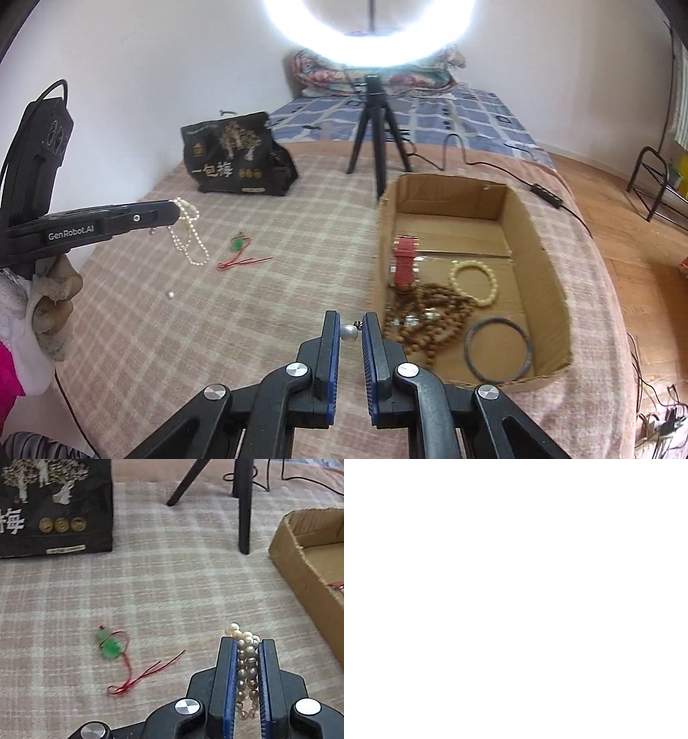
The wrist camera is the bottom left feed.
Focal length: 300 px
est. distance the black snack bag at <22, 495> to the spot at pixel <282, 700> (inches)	13
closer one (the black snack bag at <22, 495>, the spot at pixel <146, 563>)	black snack bag at <22, 495>
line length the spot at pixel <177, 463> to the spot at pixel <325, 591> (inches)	14
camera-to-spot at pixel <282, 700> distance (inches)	3
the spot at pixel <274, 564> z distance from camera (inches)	15
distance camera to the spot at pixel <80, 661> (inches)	11
